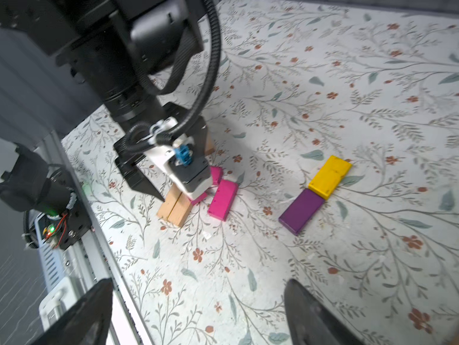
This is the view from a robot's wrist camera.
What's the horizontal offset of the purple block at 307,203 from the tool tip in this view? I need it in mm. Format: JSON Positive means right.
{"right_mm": 148}
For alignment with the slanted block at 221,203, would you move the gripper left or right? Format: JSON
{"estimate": "right"}
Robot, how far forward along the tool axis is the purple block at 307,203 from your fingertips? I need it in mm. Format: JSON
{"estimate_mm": 173}
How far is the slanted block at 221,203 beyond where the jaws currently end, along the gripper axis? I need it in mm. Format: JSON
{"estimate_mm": 206}
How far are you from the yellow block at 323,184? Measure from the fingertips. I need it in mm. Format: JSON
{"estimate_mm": 261}
